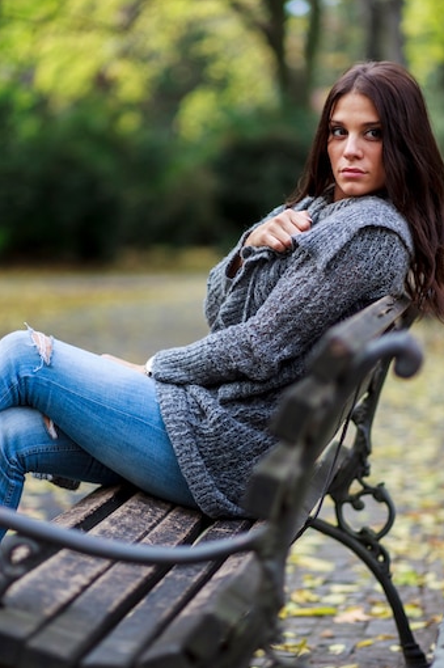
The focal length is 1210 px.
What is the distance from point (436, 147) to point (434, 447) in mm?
4613

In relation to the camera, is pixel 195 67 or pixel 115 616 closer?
pixel 115 616

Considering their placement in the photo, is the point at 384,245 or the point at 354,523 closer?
the point at 384,245

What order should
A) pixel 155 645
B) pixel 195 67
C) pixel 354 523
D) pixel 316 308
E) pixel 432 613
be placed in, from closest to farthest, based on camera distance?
pixel 155 645 < pixel 316 308 < pixel 432 613 < pixel 354 523 < pixel 195 67

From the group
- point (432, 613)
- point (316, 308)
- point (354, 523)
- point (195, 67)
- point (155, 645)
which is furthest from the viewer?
point (195, 67)

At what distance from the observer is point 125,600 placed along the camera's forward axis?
243cm

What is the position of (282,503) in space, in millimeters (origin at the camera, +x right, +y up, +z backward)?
(110, -310, -2202)

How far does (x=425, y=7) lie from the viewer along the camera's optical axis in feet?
54.6

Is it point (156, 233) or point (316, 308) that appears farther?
point (156, 233)

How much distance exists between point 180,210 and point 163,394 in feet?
73.4

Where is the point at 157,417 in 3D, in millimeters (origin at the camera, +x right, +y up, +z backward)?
(-170, -220, -3185)

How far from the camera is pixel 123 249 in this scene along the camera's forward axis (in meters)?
26.1

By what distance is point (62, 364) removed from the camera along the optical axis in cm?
317

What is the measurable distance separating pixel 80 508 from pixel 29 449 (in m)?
0.21

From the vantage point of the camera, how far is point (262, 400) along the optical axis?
3206mm

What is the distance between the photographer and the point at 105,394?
318 cm

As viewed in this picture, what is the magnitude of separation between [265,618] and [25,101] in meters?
15.4

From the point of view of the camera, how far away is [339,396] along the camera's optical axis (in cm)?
226

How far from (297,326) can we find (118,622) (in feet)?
3.49

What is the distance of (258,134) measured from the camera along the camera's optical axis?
25.5m

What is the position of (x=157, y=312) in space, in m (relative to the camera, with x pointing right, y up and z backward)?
(-0.87, 0.29, -16.37)

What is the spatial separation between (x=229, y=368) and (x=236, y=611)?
3.56 ft

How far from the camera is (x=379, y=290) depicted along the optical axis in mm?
3146
